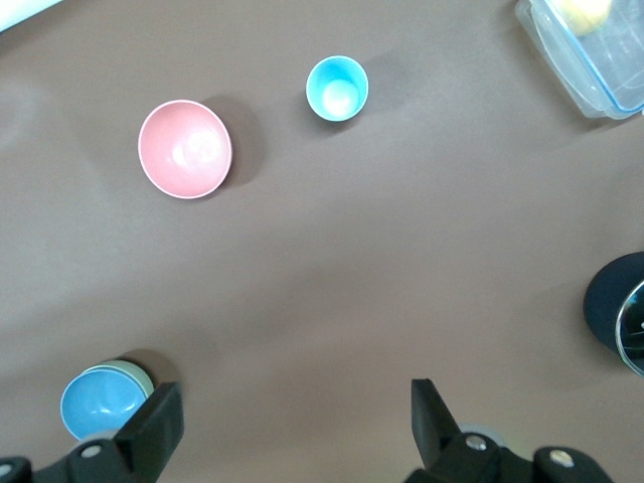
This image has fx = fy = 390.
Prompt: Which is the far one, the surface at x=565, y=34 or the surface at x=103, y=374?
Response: the surface at x=103, y=374

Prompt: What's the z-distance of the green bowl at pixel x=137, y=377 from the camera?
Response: 63.0cm

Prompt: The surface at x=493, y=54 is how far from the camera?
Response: 52.6cm

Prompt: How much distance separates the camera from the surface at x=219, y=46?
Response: 55.9cm

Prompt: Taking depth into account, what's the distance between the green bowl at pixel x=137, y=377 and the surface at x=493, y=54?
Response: 72.4cm

